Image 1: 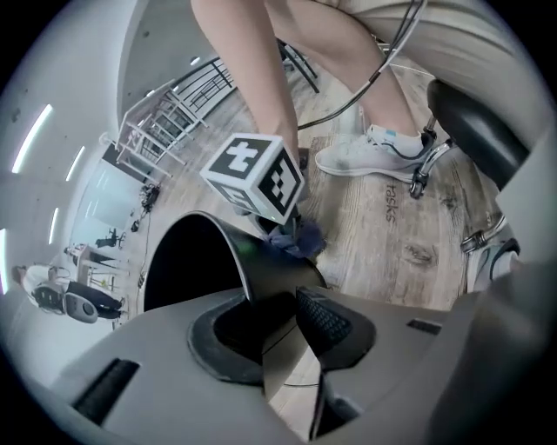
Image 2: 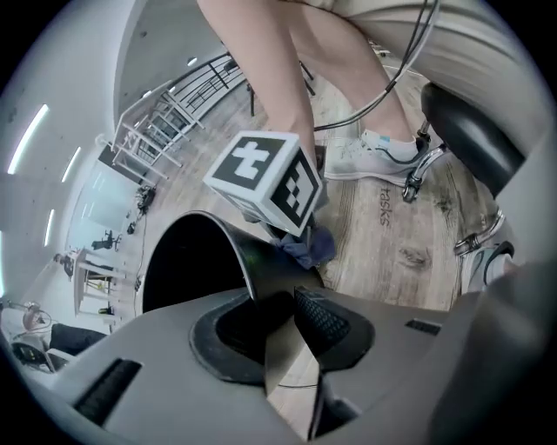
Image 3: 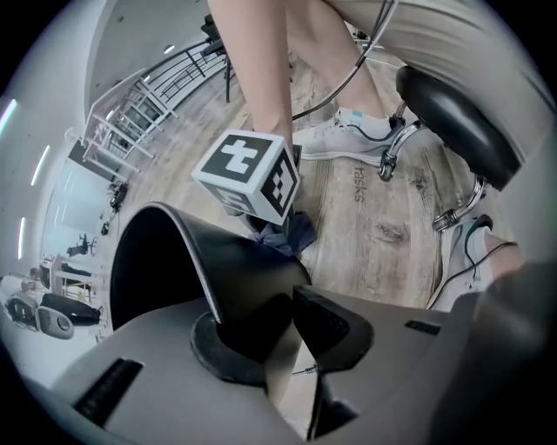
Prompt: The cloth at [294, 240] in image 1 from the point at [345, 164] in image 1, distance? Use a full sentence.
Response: The cloth at [294, 240] in image 1 and the point at [345, 164] in image 1 are 24.8cm apart.

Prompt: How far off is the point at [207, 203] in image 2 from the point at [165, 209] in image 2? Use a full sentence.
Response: The estimated distance from the point at [207, 203] in image 2 to the point at [165, 209] in image 2 is 68.2cm.

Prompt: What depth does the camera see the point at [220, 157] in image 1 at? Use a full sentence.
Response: Measured from the camera, the point at [220, 157] in image 1 is 11.7cm away.

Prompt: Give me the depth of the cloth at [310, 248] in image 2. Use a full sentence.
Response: The z-distance from the camera to the cloth at [310, 248] in image 2 is 21.4cm.

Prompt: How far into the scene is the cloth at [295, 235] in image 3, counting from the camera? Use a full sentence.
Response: The cloth at [295, 235] in image 3 sits 24.8cm from the camera.

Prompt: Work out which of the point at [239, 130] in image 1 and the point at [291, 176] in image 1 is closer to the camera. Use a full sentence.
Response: Of the two, the point at [239, 130] in image 1 and the point at [291, 176] in image 1, the one nearest the camera is the point at [291, 176] in image 1.

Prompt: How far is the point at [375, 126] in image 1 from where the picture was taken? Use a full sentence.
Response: From where the picture was taken, the point at [375, 126] in image 1 is about 20.7cm away.

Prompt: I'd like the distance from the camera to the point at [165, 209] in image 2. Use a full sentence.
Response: Relative to the camera, the point at [165, 209] in image 2 sits at a depth of 90.1cm.

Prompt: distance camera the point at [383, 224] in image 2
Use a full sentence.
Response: Looking through the camera, the point at [383, 224] in image 2 is about 25.6cm away.

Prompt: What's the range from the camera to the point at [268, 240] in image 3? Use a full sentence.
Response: From where the picture was taken, the point at [268, 240] in image 3 is about 20.9cm away.

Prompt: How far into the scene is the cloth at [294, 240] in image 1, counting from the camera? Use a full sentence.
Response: Relative to the camera, the cloth at [294, 240] in image 1 sits at a depth of 22.1cm.

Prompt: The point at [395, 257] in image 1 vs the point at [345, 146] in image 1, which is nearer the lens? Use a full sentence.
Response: Between the point at [395, 257] in image 1 and the point at [345, 146] in image 1, the one that comes first in depth is the point at [395, 257] in image 1.

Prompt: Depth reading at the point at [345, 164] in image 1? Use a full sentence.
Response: The point at [345, 164] in image 1 has a depth from the camera of 30.5cm.

